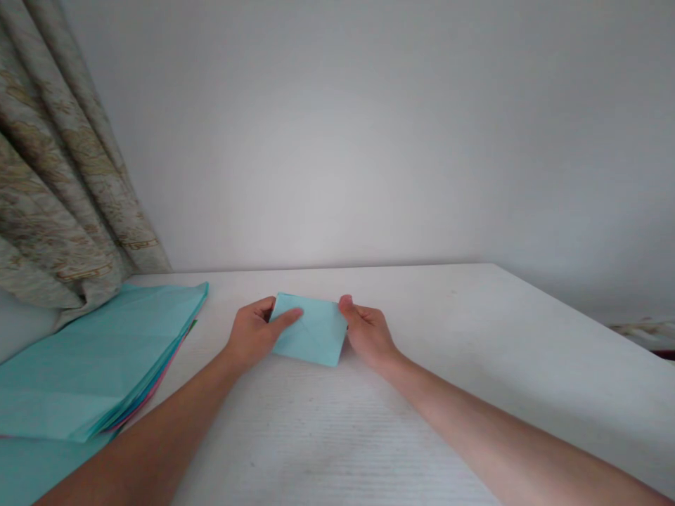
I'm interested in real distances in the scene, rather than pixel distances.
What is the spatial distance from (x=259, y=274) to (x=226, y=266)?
9.2 centimetres

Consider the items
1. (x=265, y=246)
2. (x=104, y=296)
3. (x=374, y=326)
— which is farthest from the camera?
(x=265, y=246)

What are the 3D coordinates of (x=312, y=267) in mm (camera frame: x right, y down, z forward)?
(-64, 47, 545)

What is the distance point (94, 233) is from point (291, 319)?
0.35 m

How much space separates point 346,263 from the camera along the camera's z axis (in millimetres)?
566

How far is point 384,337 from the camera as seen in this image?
0.966 ft

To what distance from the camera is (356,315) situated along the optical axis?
0.977 ft

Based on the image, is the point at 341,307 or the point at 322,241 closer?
the point at 341,307

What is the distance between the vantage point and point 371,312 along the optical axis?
31.2cm

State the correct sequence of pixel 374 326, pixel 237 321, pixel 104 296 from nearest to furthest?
pixel 237 321, pixel 374 326, pixel 104 296

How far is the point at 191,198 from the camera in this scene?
1.980 ft

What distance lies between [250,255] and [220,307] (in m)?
0.20

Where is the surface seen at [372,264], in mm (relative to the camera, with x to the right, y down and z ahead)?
(80, 38, 574)

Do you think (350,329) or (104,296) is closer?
(350,329)

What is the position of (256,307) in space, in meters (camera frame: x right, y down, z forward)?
(-0.109, 0.097, 0.280)

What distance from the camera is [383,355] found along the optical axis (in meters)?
0.28

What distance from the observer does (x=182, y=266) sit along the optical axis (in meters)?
0.51

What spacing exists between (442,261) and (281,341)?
476mm

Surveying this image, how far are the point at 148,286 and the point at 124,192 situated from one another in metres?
0.26

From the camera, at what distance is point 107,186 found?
28.8 centimetres

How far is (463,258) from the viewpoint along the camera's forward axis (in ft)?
2.03

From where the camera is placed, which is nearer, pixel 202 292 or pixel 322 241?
pixel 202 292

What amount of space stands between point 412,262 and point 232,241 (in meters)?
0.49
